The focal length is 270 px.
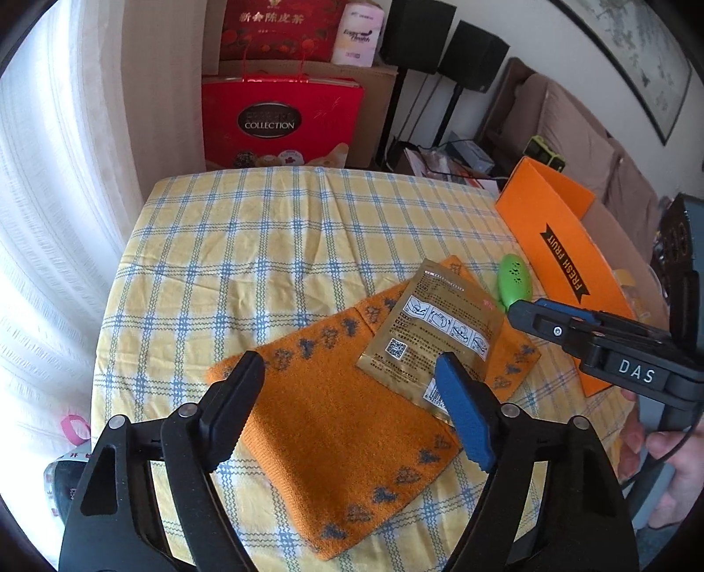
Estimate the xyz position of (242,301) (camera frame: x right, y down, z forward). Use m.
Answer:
(-0.076, 0.012, 0.183)

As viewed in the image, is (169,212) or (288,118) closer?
(169,212)

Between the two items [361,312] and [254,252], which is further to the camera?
[254,252]

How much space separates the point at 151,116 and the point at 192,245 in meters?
0.219

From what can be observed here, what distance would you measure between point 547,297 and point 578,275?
55mm

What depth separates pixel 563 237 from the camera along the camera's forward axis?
0.227 meters

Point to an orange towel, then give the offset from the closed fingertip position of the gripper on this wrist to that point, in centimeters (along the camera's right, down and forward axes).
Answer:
[335,423], offset (-0.8, 4.1, 0.5)

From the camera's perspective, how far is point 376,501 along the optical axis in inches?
4.19

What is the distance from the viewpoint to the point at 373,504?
10.6 centimetres

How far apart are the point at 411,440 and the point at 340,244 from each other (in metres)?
0.164

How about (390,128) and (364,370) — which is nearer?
(364,370)

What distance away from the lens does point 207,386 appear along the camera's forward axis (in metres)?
0.144

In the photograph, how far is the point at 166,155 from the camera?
291 mm

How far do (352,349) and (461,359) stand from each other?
0.256ft

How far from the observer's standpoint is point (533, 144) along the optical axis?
24.39 inches

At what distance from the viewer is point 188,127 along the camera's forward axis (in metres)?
0.288

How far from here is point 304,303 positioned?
19.3 centimetres

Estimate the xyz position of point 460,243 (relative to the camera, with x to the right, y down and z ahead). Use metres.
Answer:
(0.119, -0.044, 0.273)
